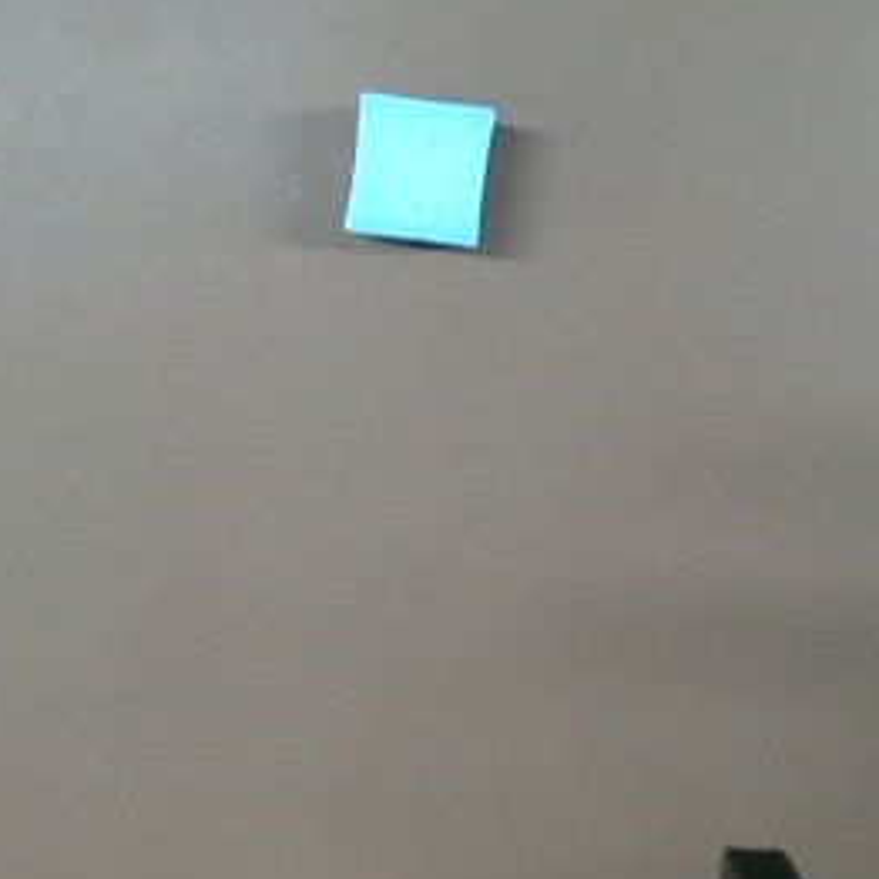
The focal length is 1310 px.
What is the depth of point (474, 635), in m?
0.665
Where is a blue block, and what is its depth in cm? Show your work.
Position in the image: (421, 172)
Edge pixels: (412, 238), (429, 101)
Size in pixels = √((429 - 412)² + (238 - 101)²) = 138 px
Physical size ≈ 6.0 cm
Depth = focal length · physical size / size in pixels = 1310 · 6.0 / 138 = 57.0 cm
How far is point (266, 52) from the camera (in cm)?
62.4
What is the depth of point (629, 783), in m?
0.675
